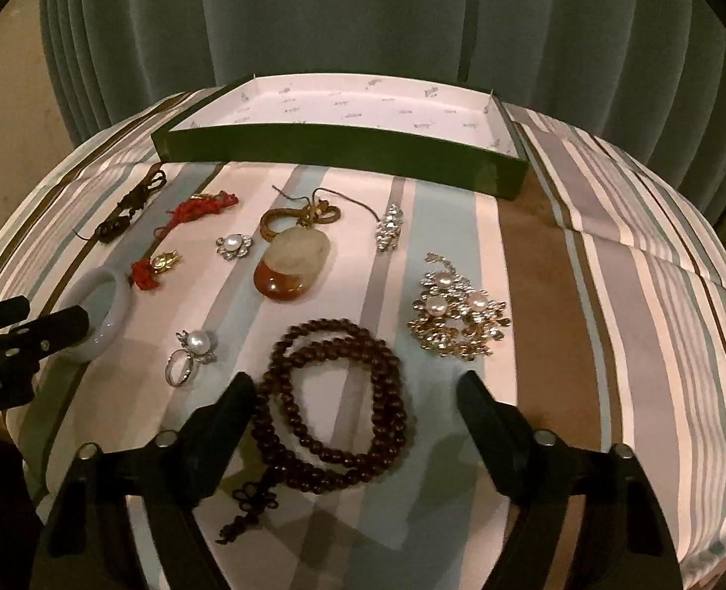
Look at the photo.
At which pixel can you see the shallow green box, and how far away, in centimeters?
(x=337, y=149), 20.2 centimeters

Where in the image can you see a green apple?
Can't see any green apple

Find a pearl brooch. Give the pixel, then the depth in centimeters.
(x=458, y=315), 13.1 centimeters

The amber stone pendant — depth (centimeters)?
14.7

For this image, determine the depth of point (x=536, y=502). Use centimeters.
4.8

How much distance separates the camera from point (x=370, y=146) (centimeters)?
19.4

